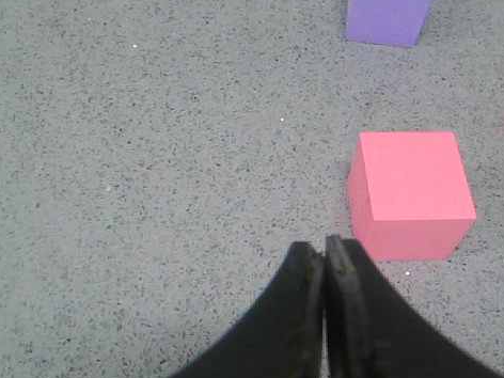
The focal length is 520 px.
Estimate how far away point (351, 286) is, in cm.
9.0
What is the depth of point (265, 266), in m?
0.33
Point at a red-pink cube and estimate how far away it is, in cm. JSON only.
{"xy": [411, 203], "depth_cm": 29.5}
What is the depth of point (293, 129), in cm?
39.1
